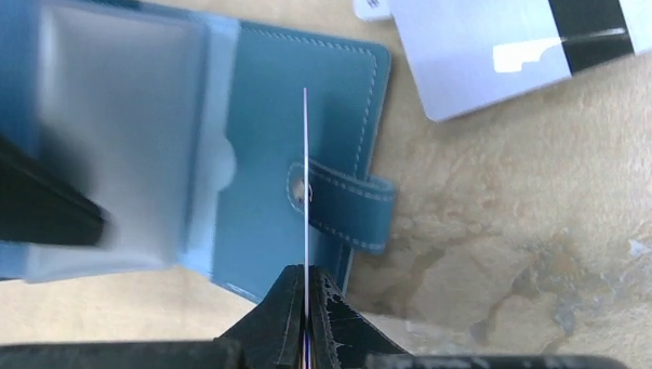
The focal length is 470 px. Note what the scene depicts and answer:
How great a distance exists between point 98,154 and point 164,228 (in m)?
0.039

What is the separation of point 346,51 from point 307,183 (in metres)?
0.044

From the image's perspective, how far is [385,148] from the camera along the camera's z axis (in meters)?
0.152

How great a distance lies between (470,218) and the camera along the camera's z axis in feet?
0.473

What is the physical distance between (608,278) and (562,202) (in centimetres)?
2.4

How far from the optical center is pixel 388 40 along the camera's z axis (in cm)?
14.6

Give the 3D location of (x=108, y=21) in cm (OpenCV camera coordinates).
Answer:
(-6.5, -4.9, 13.9)

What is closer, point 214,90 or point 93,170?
point 93,170

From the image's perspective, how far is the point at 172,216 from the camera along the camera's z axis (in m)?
0.176

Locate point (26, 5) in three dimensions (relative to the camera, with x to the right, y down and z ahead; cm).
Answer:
(-8.3, -4.9, 12.8)

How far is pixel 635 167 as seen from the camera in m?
0.123

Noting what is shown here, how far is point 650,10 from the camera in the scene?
102mm

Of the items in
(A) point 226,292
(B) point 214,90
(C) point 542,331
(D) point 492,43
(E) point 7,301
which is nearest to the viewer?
(D) point 492,43

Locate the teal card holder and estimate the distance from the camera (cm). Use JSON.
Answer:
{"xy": [263, 126], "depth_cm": 16.6}

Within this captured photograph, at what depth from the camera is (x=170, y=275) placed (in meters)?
0.208

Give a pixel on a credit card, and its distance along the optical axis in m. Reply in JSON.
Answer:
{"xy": [306, 171], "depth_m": 0.153}

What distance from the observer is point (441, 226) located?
0.149 m

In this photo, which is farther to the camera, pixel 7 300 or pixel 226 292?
pixel 7 300

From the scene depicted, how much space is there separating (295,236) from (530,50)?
9.5 cm
